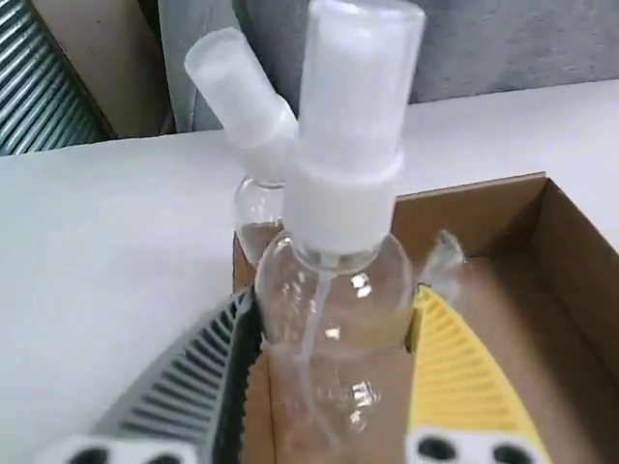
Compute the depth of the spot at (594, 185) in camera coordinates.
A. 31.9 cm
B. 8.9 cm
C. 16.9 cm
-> A
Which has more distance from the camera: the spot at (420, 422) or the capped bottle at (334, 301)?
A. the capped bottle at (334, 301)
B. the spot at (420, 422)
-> A
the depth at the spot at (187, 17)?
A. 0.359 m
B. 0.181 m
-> A
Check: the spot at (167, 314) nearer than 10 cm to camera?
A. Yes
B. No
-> B
